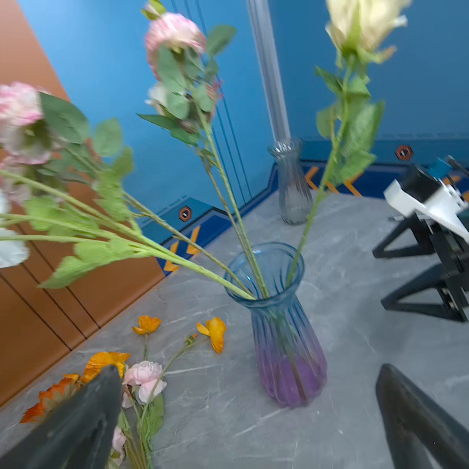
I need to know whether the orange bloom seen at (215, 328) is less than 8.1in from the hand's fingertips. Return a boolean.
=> false
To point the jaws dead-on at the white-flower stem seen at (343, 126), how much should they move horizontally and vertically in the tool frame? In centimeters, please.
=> right by 8.9, up by 6.0
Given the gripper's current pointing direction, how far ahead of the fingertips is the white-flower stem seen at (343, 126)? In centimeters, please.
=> 19.0
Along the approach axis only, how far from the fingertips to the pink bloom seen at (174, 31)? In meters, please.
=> 0.317
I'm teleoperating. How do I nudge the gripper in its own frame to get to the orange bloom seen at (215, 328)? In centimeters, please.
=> left by 6.1, down by 30.5, forward by 32.0
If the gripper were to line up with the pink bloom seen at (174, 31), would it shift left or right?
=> left
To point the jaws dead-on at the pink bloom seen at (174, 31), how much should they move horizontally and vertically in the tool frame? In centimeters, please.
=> left by 8.4, up by 14.4
